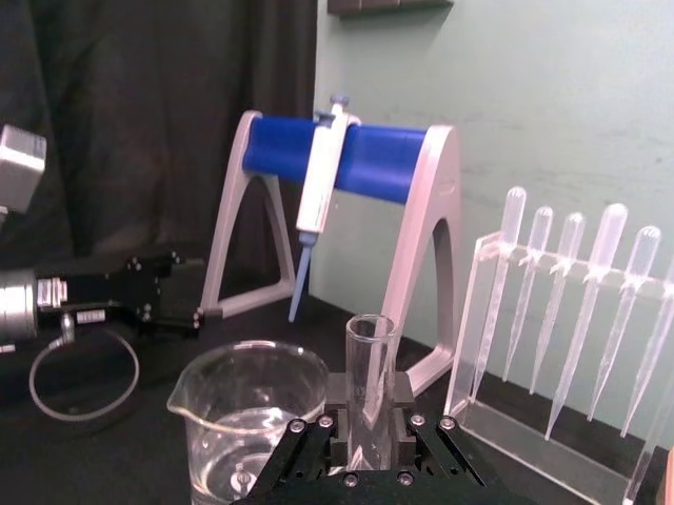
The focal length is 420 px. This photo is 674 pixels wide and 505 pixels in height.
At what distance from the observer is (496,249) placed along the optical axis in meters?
0.349

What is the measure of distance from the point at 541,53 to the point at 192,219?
2.368 feet

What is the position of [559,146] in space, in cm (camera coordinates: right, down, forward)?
(35.6, -17.0, 65.7)

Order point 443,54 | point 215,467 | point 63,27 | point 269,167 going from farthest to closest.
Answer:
1. point 443,54
2. point 63,27
3. point 269,167
4. point 215,467

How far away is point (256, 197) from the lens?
37.47 inches

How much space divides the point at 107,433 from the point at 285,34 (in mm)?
783

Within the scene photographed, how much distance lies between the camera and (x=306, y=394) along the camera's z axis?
0.291m

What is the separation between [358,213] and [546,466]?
26.46 inches

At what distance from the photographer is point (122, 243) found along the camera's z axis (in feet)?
2.665

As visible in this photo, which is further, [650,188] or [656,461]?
[650,188]

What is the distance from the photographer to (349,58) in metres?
0.880

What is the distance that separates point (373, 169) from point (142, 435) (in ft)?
1.056

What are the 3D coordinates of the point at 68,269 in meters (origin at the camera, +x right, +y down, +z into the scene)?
(-0.450, 0.028, 0.692)

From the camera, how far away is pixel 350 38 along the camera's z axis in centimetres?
86.7

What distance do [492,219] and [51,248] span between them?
778mm

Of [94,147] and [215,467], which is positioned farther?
[94,147]

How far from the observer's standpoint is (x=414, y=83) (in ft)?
2.619

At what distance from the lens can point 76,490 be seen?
31.1 centimetres

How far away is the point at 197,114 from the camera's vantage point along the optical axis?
32.40 inches

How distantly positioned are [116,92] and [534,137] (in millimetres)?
717

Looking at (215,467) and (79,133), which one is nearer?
(215,467)

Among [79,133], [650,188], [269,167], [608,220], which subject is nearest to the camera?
[608,220]

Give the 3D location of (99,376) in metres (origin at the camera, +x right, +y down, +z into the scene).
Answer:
(-0.251, 0.130, 0.436)
